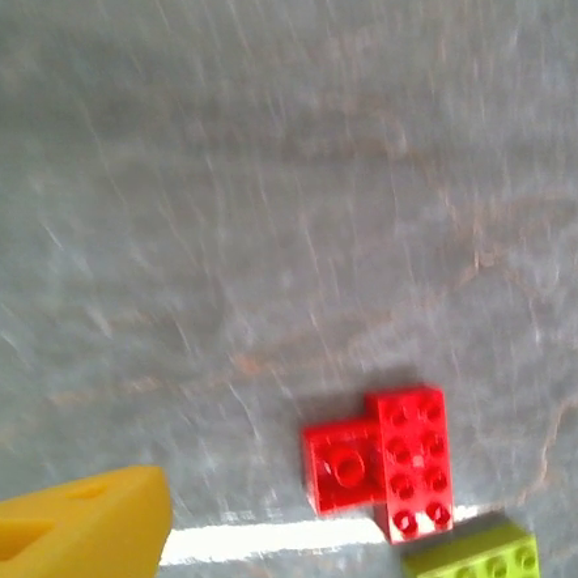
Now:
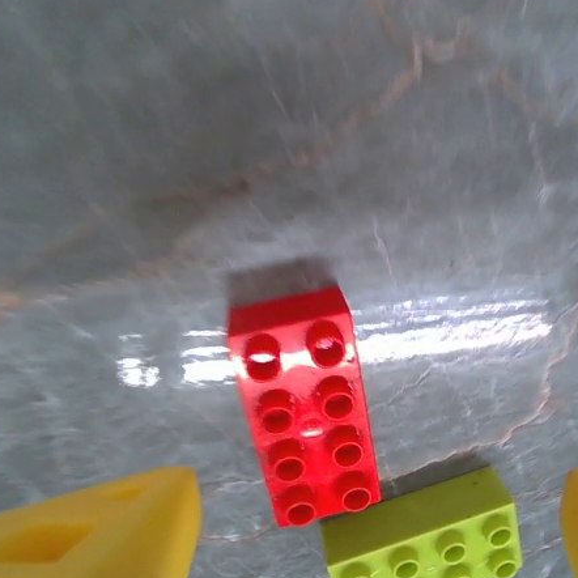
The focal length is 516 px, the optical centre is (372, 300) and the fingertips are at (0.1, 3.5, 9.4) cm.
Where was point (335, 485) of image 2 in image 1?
[428, 509]
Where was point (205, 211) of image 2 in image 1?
[367, 328]
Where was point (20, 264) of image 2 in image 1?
[266, 348]
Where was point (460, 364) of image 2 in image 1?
[494, 441]
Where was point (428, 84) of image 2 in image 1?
[481, 275]
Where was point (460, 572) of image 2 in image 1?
out of view
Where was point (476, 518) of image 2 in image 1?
[513, 548]
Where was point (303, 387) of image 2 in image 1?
[416, 435]
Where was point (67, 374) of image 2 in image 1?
[271, 418]
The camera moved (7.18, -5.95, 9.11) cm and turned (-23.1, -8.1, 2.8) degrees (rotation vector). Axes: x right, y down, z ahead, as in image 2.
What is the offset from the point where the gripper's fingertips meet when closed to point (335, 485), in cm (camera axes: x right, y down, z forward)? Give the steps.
Same point in image 1: (428, 509)
Lens distortion: small
With the camera's turn undone = (428, 509) rotated by (23.1, 8.1, -2.8) degrees = (502, 288)
Parallax in y = 288 - 485 = -197 px
Pixels from centre = 288 - 300 = -12 px
Depth = (focal length * move down - pixels from centre * move ahead) / parallax = (516 * (-5.95) - (-12) * 9.11) / (-197) = (-3070.2 - (-109.32)) / (-197) = -2960.88 / (-197) = 15.0 cm
Right of the camera = (x - centre x) * depth / focal length = (335 - 372) * 15.0 / 516 = -1.1 cm
Down from the camera = (y - centre y) * depth / focal length = (485 - 300) * 15.0 / 516 = 5.4 cm
Offset = (right, down, depth) - fingertips = (-1.1, 5.4, 15.0) - (0.1, 3.5, 9.4) = (-1.2, 1.9, 5.6) cm
Is that point where the fingertips would close? no
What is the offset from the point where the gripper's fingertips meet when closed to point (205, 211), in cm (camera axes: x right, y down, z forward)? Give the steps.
Same point in image 1: (367, 328)
Lens distortion: small
With the camera's turn undone = (367, 328) rotated by (23.1, 8.1, -2.8) degrees = (439, 110)
Parallax in x = 439 - 205 = 234 px
Pixels from centre = 439 - 372 = 67 px
Depth = (focal length * move right - pixels from centre * move ahead) / parallax = (516 * 7.18 - 67 * 9.11) / 234 = (3704.88 - 610.37) / 234 = 3094.51 / 234 = 13.2 cm
Right of the camera = (x - centre x) * depth / focal length = (205 - 372) * 13.2 / 516 = -4.3 cm
Down from the camera = (y - centre y) * depth / focal length = (211 - 300) * 13.2 / 516 = -2.3 cm
Offset = (right, down, depth) - fingertips = (-4.3, -2.3, 13.2) - (0.1, 3.5, 9.4) = (-4.4, -5.8, 3.8) cm
Is that point where the fingertips would close? no
